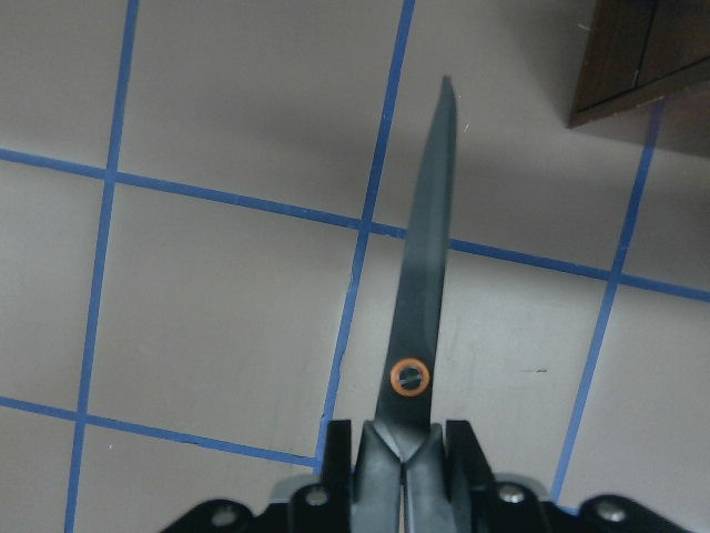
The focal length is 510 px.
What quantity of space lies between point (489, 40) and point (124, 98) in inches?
13.05

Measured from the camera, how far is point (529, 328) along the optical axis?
0.489 metres

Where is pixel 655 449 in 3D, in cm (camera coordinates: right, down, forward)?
(29.2, 18.1, 50.5)

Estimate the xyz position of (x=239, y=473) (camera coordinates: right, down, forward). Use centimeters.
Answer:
(-12.1, 20.9, 51.6)

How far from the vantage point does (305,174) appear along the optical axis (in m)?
0.472

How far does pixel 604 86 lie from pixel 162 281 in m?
0.418

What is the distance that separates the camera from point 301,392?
503 millimetres

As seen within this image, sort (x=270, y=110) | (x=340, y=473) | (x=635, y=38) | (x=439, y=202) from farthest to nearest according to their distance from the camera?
(x=270, y=110), (x=635, y=38), (x=439, y=202), (x=340, y=473)

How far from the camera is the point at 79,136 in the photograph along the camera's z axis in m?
0.470

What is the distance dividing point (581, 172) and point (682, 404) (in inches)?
9.82

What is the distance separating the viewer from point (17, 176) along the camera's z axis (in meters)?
0.476

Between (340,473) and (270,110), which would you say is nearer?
(340,473)

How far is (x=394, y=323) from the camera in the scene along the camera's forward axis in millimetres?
151

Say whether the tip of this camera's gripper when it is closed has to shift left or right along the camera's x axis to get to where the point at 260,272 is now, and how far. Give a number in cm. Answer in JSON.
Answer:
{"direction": "left", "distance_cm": 10.6}

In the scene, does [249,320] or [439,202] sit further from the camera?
[249,320]

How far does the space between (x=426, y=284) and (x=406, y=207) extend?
0.329 metres

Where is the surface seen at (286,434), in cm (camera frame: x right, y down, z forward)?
(-7.3, 16.8, 50.9)

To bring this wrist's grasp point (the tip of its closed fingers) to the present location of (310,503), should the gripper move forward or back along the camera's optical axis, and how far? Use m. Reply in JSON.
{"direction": "back", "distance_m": 0.050}

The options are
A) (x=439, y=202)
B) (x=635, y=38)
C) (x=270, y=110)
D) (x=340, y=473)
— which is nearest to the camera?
(x=340, y=473)

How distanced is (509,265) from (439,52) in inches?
8.00

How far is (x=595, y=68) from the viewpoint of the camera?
0.423 m

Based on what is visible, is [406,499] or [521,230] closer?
[406,499]

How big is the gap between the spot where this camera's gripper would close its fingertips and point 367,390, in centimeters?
34.7

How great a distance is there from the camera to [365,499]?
5.41 inches

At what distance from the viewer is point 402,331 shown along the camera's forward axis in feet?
0.491

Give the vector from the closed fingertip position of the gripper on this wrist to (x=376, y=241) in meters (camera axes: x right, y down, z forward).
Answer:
(0.004, -0.081, 0.320)

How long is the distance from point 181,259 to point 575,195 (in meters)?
0.371
